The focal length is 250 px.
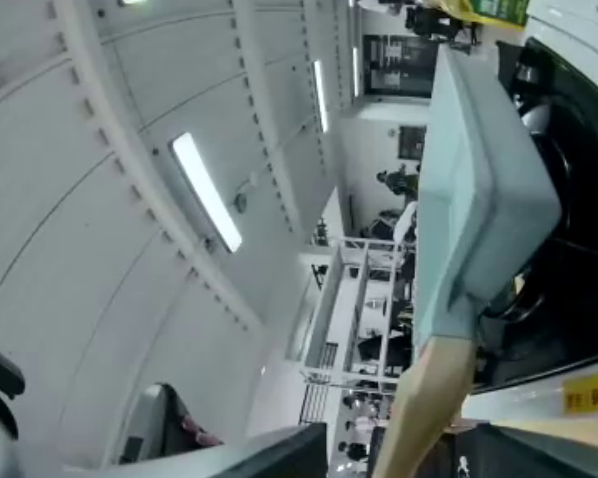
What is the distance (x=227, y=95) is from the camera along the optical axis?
9.742 ft

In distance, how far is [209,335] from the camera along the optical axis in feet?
9.13

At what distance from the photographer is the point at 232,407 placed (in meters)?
2.85

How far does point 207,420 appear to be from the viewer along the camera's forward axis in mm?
2513

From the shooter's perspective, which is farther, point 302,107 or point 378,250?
point 302,107

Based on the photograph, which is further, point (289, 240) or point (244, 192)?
point (289, 240)

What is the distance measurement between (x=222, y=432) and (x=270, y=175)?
138.78 inches

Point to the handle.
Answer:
[402,468]

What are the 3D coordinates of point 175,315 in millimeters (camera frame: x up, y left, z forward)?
(-667, 1215, 2412)

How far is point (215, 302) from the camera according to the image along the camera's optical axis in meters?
2.94

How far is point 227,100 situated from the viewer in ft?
9.77

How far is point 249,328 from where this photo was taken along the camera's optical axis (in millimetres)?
3500

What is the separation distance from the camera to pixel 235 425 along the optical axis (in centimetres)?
266.8

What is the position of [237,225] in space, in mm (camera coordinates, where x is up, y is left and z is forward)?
(173, 765, 3343)

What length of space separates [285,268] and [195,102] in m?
2.75

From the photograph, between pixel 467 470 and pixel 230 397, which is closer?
pixel 467 470

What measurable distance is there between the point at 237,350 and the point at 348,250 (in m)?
2.19

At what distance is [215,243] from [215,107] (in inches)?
57.84

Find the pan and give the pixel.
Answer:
[473,187]
